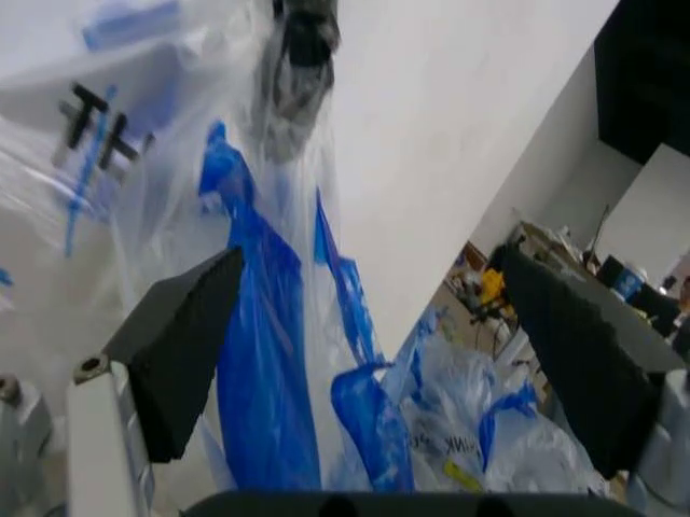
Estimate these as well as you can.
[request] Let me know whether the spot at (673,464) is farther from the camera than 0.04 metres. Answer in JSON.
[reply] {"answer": true}
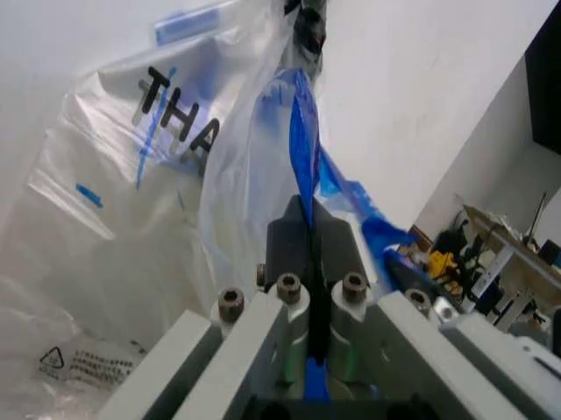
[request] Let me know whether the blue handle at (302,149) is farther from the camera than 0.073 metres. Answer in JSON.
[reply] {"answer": true}
